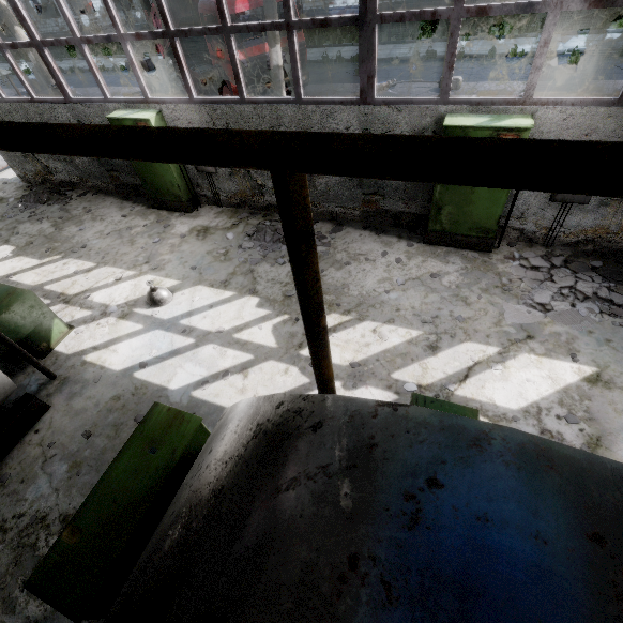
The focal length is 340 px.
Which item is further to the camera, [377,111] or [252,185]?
[252,185]

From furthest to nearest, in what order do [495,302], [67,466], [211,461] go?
[495,302], [67,466], [211,461]

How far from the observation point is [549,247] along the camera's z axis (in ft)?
23.5

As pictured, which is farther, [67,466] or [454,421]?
[67,466]

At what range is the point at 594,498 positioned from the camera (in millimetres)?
1062

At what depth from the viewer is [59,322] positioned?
7028 mm

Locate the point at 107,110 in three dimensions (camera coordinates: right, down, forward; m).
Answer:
(-5.19, -5.09, 8.91)

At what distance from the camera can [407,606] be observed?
37.2 inches

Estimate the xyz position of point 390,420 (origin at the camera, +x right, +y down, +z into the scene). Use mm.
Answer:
(312, 433, 1345)

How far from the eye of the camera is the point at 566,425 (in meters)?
4.75

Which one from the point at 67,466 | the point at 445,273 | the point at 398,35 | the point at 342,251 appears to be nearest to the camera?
the point at 67,466

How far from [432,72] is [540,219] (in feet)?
41.1

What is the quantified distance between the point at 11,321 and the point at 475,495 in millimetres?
7874

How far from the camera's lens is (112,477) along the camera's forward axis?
2555mm

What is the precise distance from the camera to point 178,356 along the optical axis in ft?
21.1

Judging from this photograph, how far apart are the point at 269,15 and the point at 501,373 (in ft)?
40.5

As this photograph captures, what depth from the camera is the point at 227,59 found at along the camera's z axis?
12061 millimetres

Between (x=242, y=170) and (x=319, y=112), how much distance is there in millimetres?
2598

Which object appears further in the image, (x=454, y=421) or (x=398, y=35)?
(x=398, y=35)

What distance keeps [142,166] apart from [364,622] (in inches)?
416

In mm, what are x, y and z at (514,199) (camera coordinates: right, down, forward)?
(3831, -2102, 6510)

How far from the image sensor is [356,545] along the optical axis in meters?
1.08

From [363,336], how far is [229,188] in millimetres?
5777
